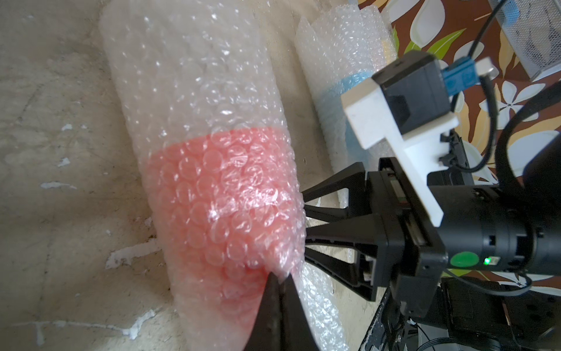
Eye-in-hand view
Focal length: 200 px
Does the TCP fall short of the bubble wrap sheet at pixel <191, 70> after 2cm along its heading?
Yes.
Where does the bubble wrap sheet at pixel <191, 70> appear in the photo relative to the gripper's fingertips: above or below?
Above.
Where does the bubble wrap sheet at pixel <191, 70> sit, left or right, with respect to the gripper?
Left.
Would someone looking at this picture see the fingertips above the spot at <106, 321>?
Yes.
